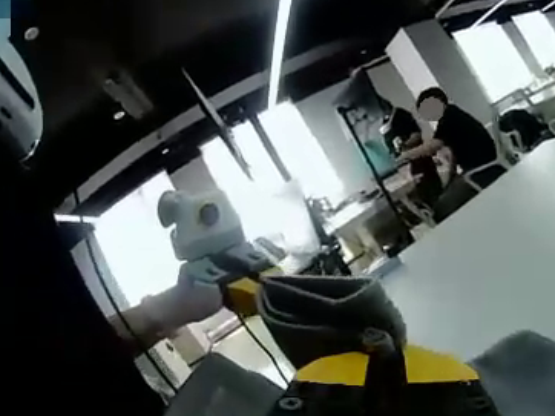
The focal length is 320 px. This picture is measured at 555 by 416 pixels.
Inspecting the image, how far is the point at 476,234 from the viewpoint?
26.08 inches

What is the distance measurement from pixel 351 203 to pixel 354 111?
5.207ft

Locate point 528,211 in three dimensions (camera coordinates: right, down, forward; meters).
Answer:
(0.553, 0.009, 0.567)

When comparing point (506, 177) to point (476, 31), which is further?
point (476, 31)

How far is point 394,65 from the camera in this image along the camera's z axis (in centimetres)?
486.7

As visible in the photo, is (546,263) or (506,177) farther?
(506,177)

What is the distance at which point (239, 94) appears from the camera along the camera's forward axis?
4219 millimetres

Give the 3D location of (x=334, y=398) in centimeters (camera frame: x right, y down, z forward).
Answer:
(1.2, 5.0, 7.4)

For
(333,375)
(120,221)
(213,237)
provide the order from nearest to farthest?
(333,375), (213,237), (120,221)

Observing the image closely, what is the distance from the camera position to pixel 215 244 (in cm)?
33.7

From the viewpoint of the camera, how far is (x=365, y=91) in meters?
2.027

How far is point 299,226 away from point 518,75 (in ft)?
18.196

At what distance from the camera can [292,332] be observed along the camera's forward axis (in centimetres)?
13.8

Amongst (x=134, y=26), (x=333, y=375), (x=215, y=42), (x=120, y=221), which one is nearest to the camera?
(x=333, y=375)

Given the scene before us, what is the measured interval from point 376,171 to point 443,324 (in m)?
1.812

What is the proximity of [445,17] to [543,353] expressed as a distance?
5.797 meters

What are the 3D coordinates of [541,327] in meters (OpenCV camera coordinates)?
(0.298, 0.149, 0.268)

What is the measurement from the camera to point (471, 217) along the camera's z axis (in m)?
0.791

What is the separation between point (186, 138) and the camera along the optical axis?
470.2 centimetres

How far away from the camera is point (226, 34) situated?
313.5cm

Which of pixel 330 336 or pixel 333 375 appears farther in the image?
pixel 330 336

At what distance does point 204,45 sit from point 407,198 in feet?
8.581

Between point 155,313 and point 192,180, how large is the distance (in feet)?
15.573
